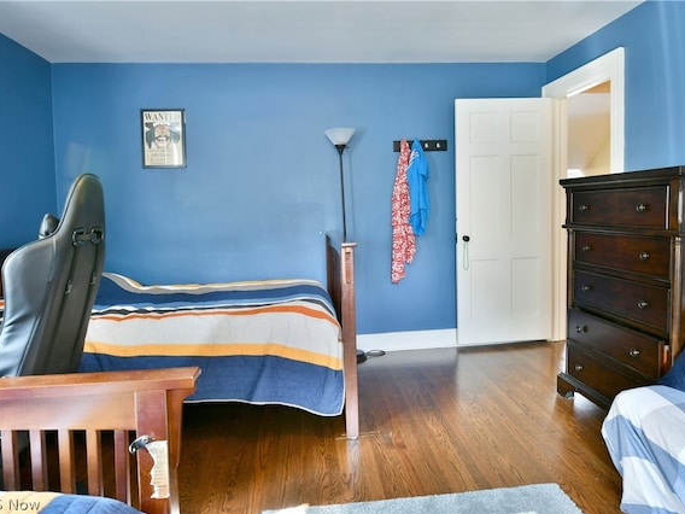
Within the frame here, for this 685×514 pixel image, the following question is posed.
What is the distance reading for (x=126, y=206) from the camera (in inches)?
158

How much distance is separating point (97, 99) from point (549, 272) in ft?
12.7

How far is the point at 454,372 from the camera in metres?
3.54

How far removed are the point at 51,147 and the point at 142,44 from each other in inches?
44.5

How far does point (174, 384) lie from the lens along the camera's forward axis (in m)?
1.12

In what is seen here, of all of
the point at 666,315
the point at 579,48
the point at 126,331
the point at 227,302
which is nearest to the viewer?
the point at 666,315

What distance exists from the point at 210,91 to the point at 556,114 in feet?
9.12

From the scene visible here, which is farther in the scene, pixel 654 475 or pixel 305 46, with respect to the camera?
pixel 305 46

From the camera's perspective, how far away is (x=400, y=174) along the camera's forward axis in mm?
4070

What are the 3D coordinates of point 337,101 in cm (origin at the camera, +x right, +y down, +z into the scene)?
(-4, -125, 406)

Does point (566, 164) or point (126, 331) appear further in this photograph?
point (566, 164)

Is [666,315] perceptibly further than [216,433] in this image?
No

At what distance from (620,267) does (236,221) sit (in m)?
2.80

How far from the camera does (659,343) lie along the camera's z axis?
2092 millimetres

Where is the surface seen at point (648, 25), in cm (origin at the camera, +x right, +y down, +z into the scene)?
(179, -135, 291)

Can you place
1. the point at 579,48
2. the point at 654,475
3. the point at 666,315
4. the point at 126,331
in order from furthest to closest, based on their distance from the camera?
1. the point at 579,48
2. the point at 126,331
3. the point at 666,315
4. the point at 654,475

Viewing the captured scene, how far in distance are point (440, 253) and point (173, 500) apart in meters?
3.35

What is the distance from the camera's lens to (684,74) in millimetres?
2682

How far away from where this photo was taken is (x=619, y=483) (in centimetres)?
203

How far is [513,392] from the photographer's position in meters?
3.09

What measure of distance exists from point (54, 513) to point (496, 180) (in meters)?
3.71

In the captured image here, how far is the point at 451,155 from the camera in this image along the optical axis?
415 cm

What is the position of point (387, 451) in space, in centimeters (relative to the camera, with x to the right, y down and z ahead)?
(21, 92, 238)
